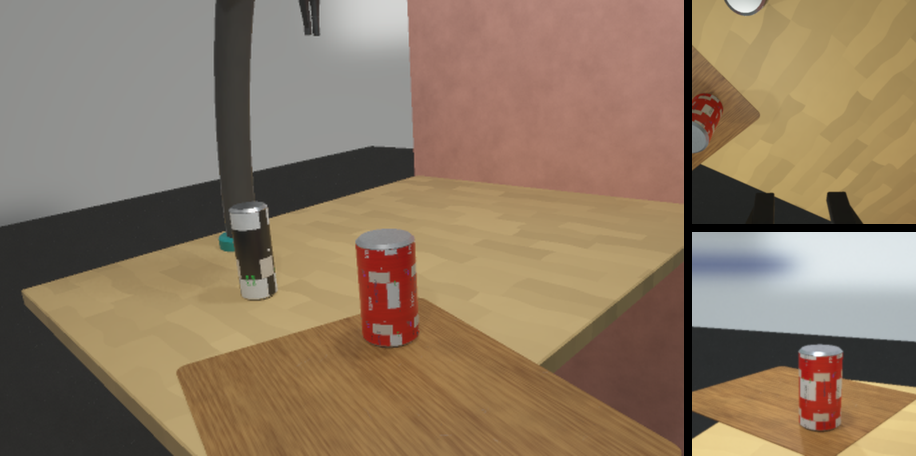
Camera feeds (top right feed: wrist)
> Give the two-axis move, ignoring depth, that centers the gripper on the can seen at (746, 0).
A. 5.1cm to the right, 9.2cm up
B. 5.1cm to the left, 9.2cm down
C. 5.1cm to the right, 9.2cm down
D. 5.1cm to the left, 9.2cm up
D
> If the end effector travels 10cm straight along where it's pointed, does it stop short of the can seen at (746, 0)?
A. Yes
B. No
A
